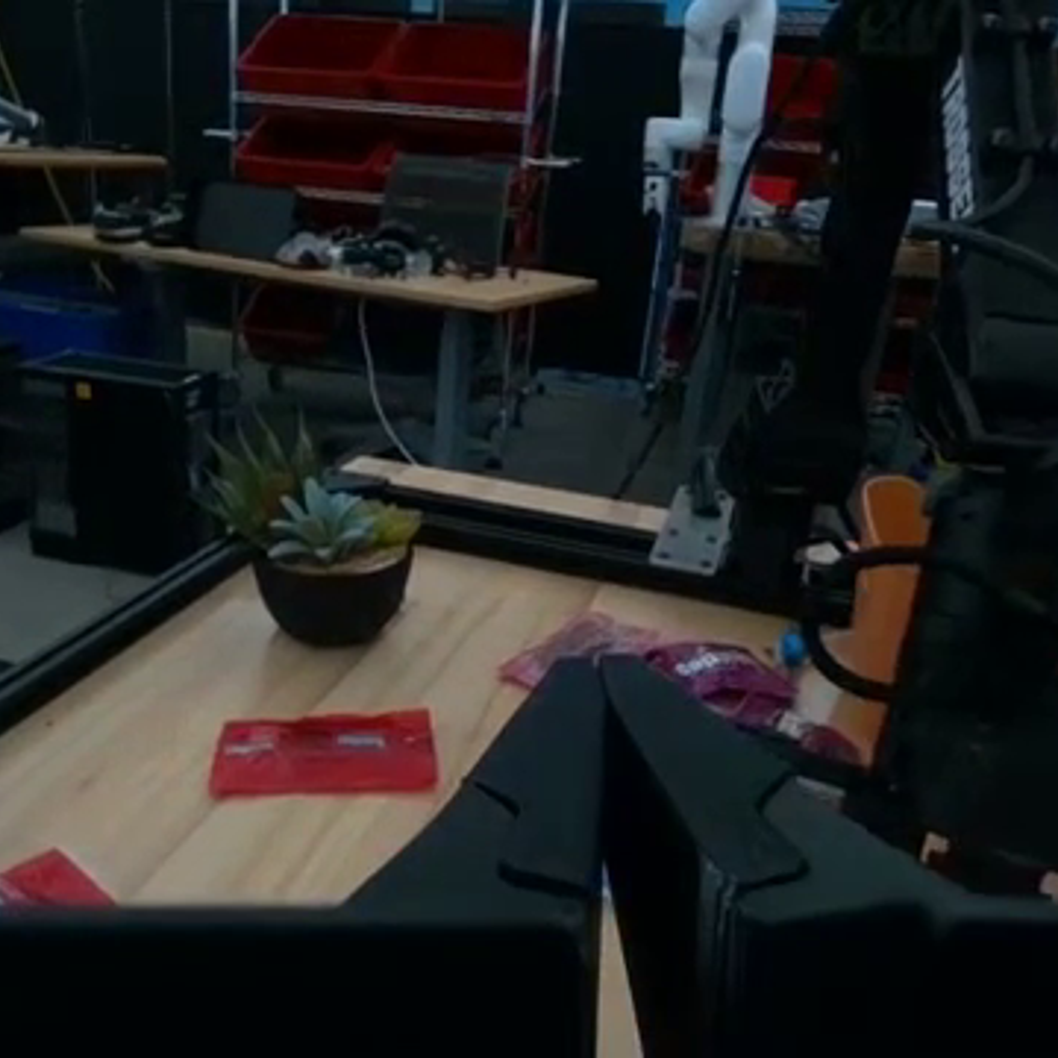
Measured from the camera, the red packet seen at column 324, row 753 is 48.7 cm away.
